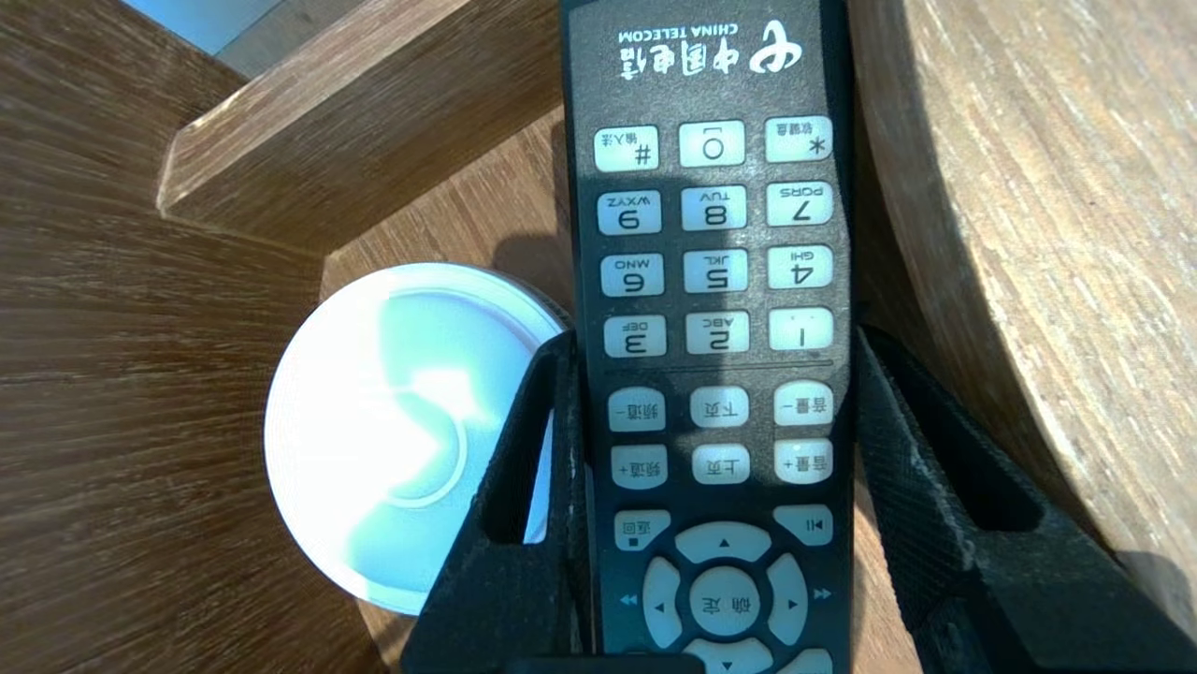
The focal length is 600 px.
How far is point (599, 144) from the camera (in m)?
0.096
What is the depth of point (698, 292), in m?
0.098
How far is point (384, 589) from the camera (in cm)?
13.4
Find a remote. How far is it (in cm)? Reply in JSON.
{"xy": [708, 80], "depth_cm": 9.2}
